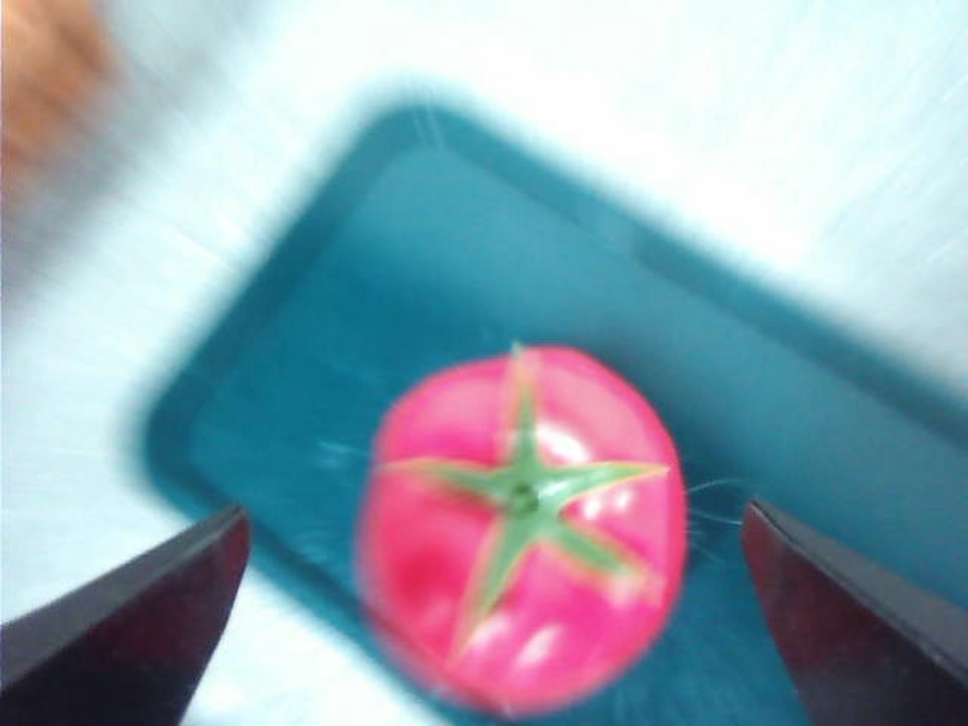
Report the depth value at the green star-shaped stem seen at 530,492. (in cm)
13.8
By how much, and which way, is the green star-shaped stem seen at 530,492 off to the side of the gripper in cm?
right 0.6
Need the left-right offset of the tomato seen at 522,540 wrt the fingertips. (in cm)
right 0.4
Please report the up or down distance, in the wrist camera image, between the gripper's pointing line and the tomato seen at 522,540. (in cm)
down 1.1
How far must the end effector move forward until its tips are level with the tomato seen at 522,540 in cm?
1.0
